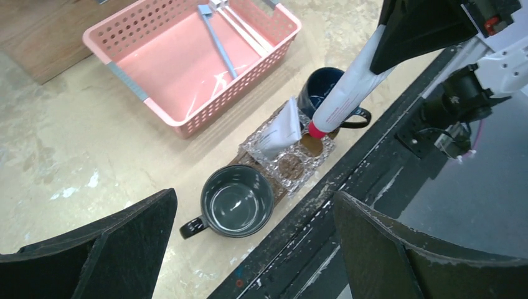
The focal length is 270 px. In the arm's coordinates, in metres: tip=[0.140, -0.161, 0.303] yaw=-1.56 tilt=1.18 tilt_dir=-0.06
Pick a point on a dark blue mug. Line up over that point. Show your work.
Dark blue mug: pixel (321, 81)
Going straight down, the gripper lands at: (232, 225)
Error right in the picture ≈ 0.133 m
Error up in the picture ≈ 0.227 m
Picture right, in the arm's axes = (cos(yaw), sin(yaw)) = (cos(-1.56), sin(-1.56)) = (0.011, -1.000)
Picture up, in the arm's axes = (-sin(yaw), cos(yaw)) = (1.000, 0.011)
Move = error right × picture right + error up × picture up = 0.133 × (0.011, -1.000) + 0.227 × (1.000, 0.011) = (0.228, -0.131) m
Goal = tip + move = (0.140, -0.161) + (0.228, -0.131) = (0.368, -0.292) m
Length of the move = √(0.228² + (-0.131)²) = 0.263 m
Lined up before the move (within 0.02 m)? 0.263 ≥ 0.02, so no
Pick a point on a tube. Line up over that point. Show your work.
Tube: pixel (358, 82)
Going straight down, the gripper lands at: (232, 225)
Error right in the picture ≈ 0.107 m
Error up in the picture ≈ 0.123 m
Picture right, in the arm's axes = (cos(yaw), sin(yaw)) = (cos(-1.56), sin(-1.56)) = (0.011, -1.000)
Picture up, in the arm's axes = (-sin(yaw), cos(yaw)) = (1.000, 0.011)
Move = error right × picture right + error up × picture up = 0.107 × (0.011, -1.000) + 0.123 × (1.000, 0.011) = (0.124, -0.106) m
Goal = tip + move = (0.140, -0.161) + (0.124, -0.106) = (0.264, -0.267) m
Length of the move = √(0.124² + (-0.106)²) = 0.163 m
Lined up before the move (within 0.02 m)? 0.163 ≥ 0.02, so no
